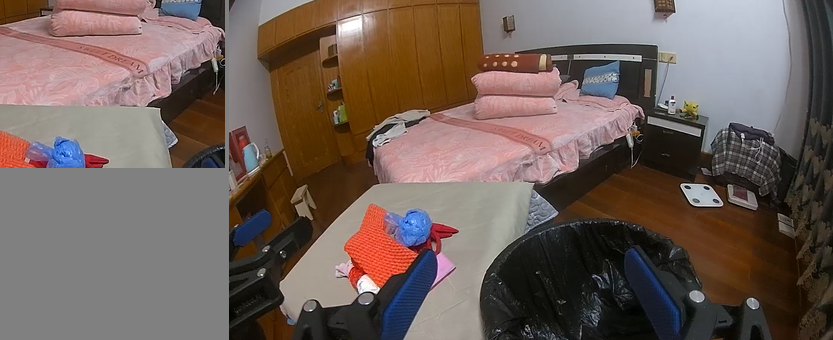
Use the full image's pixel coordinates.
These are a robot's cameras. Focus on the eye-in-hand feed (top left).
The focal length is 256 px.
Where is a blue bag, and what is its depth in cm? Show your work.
Position in the image: (68, 159)
Endpoints: (26, 151), (85, 165)
Span in pixels = sqrt((85 - 26)^2 + (165 - 151)^2) = 61 px
True span: about 9.7 cm
Distance from the camera = focal length * true span / span in pixels = 256 * 9.7 / 61 = 40.7 cm
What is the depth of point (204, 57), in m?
1.635
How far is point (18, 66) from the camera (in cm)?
113.3
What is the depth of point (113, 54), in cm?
128.2
